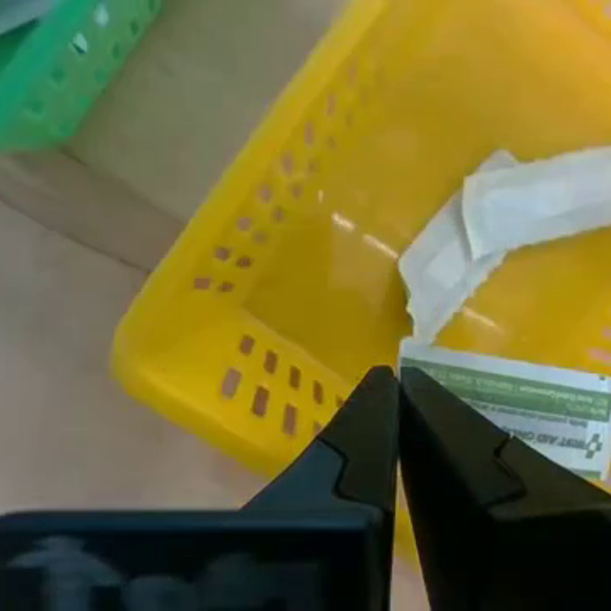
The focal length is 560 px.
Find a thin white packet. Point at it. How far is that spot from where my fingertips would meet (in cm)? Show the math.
Where the fingertips would meet: pixel (408, 398), depth: about 10.9 cm
Thin white packet: pixel (537, 202), depth: about 15.3 cm
Ahead = object depth - fingertip depth = 15.3 - 10.9 = 4.4 cm
Right of the fingertips: about 4.0 cm
Down from the fingertips: about -4.7 cm
Total distance = sqrt(ahead^2 + right^2 + down^2) = sqrt(4.4^2 + 4.0^2 + (-4.7)^2) = 7.6 cm
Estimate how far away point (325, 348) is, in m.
0.150
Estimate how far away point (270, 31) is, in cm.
14.4
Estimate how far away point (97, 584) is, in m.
0.036
